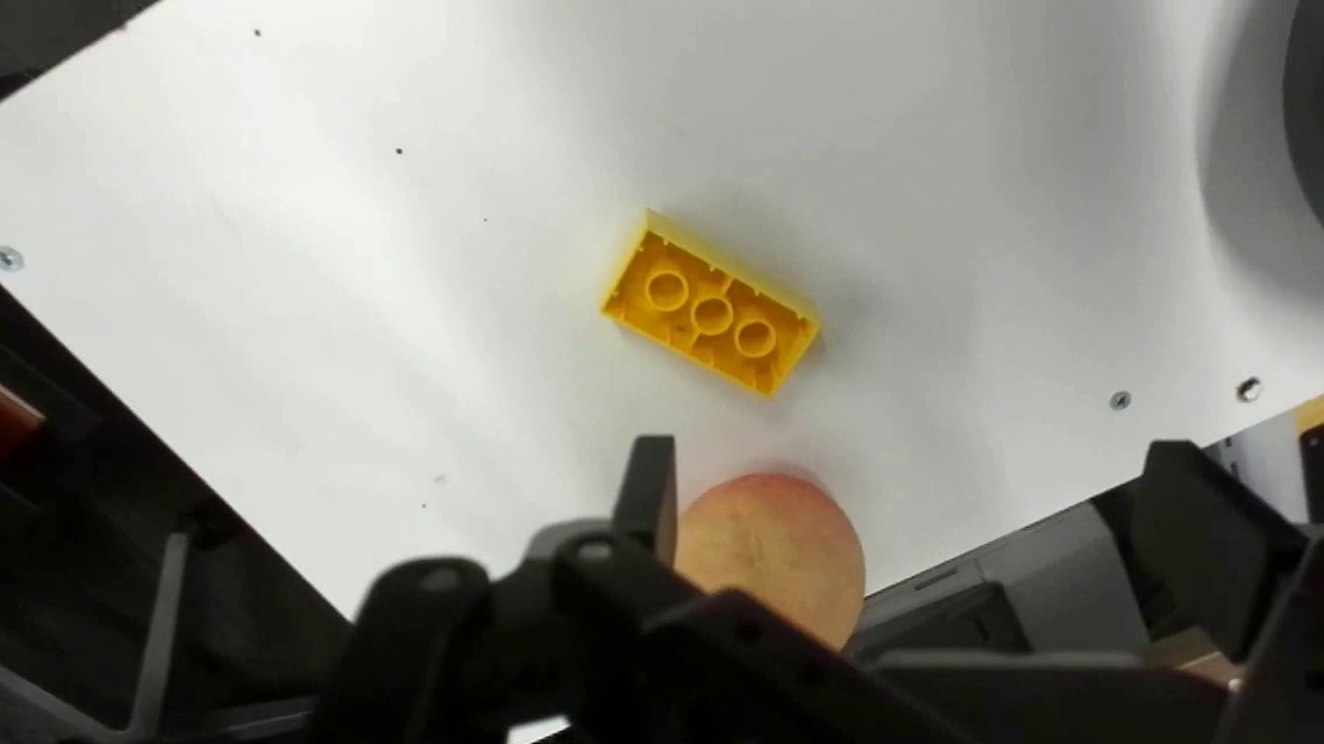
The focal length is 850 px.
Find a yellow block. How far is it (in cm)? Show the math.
Location: (690, 298)
Endpoints: (625, 261), (801, 355)
Apparent span = √((801 − 625)² + (355 − 261)²) = 200 px
Real span ≈ 6.6 cm
Distance = focal length × real span ÷ apparent span = 850 × 6.6 ÷ 200 = 28.1 cm
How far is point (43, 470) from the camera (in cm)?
132.6
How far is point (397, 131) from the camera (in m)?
0.268
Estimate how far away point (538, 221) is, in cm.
28.2
